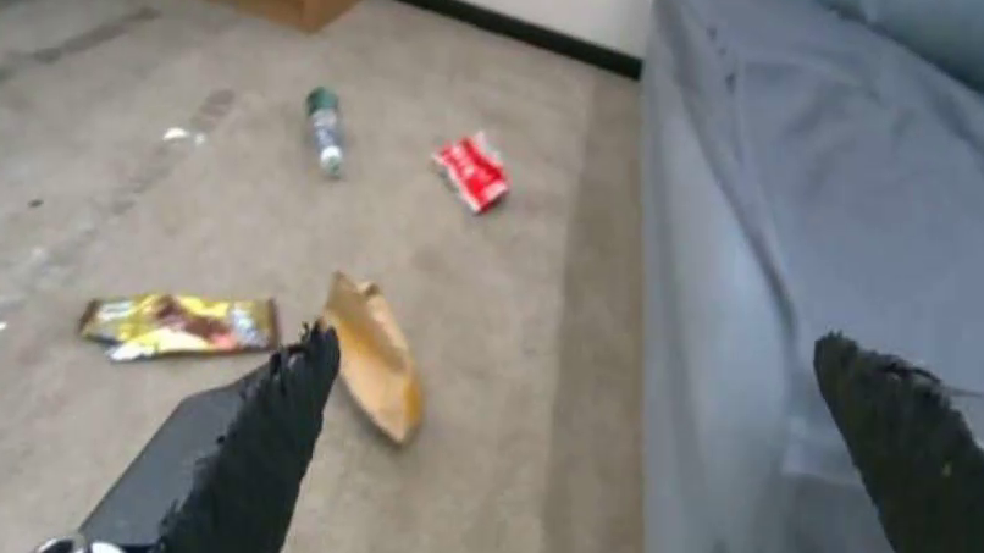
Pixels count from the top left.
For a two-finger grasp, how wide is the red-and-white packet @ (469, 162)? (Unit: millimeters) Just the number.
97

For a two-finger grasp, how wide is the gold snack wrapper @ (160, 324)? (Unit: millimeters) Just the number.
64

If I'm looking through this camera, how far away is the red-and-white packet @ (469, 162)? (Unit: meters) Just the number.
1.060

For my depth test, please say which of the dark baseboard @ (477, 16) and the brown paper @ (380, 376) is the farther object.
dark baseboard

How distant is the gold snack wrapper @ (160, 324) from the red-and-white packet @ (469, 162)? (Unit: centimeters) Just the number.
55.4

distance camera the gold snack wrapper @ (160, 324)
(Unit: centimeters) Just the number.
65.6

